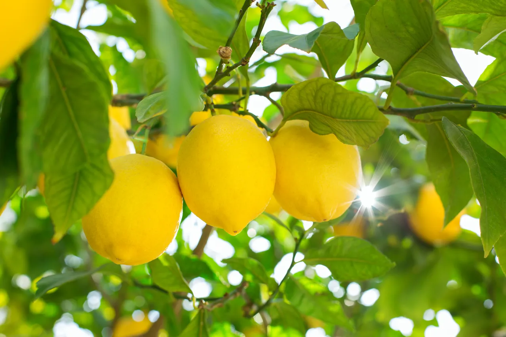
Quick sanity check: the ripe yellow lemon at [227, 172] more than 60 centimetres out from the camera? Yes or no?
no
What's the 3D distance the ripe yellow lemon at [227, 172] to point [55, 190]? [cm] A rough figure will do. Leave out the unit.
11
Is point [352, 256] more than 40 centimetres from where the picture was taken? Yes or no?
yes
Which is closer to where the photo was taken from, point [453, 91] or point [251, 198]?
point [251, 198]
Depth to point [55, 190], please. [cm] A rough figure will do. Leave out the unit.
41
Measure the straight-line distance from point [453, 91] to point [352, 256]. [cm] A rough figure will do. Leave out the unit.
17
